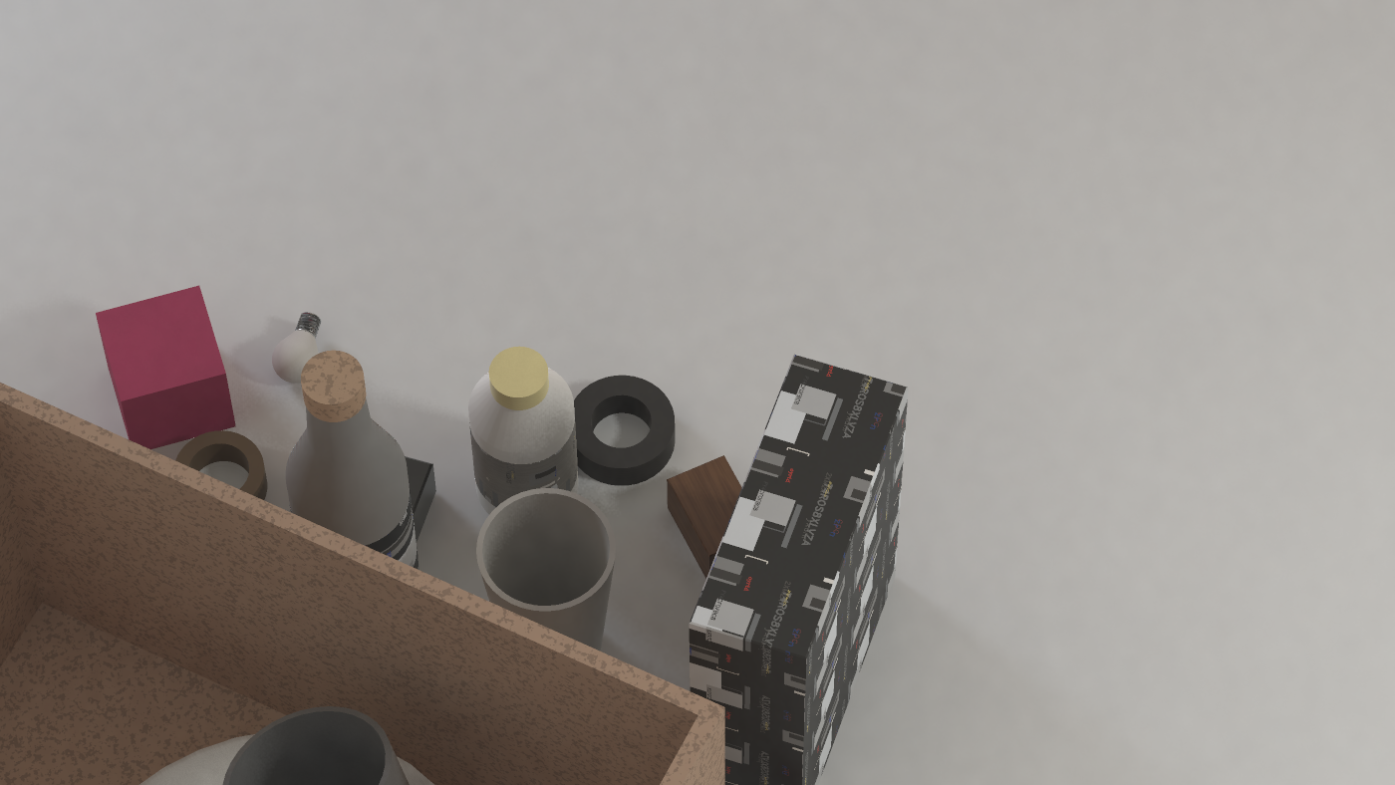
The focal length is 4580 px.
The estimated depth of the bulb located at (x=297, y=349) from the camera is two hundred forty-three centimetres.
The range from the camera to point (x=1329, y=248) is two hundred forty-eight centimetres.
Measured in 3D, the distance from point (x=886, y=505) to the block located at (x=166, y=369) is thirty-nine centimetres.
